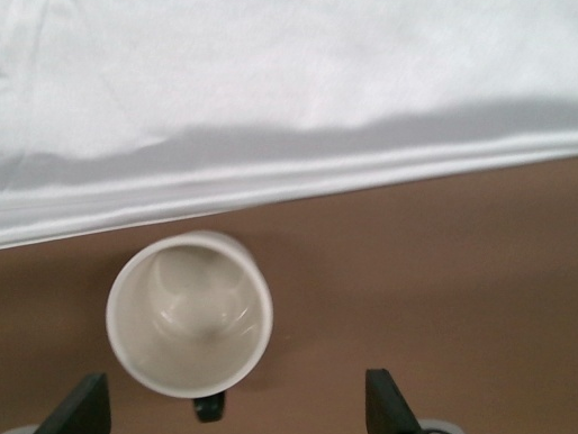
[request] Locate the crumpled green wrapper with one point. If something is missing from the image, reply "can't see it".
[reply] can't see it
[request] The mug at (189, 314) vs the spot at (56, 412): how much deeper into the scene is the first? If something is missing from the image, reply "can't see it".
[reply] 204 mm
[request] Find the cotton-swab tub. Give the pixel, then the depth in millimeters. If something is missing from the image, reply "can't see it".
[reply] can't see it
